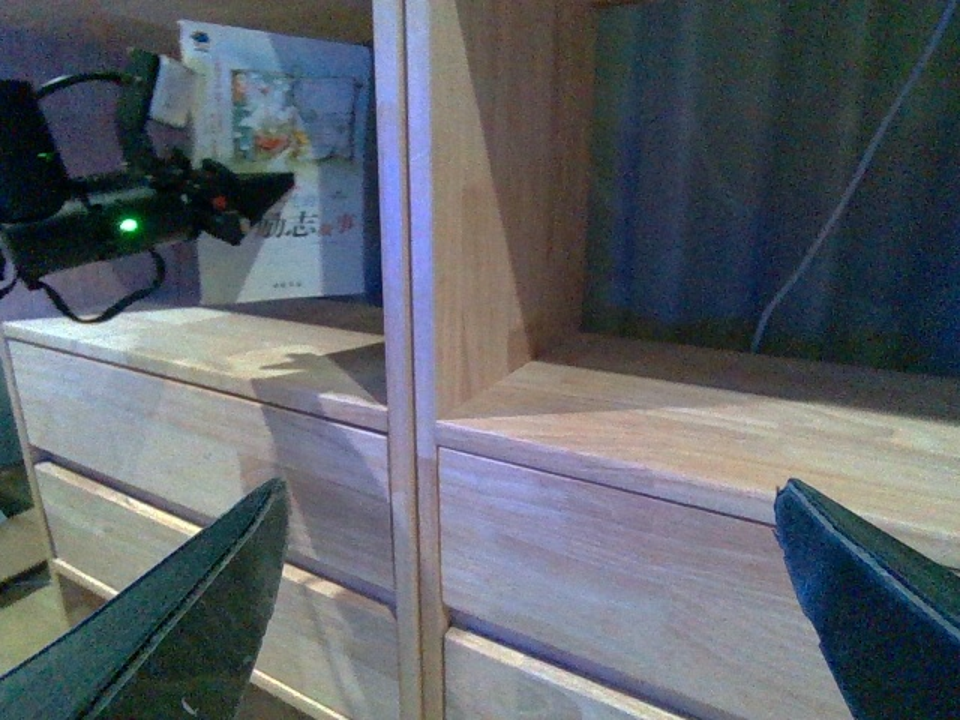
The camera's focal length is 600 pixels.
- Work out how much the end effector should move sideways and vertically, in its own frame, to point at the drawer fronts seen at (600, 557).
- 0.068m right, 0.226m down.
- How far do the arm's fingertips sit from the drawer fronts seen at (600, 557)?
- ~0.305m.
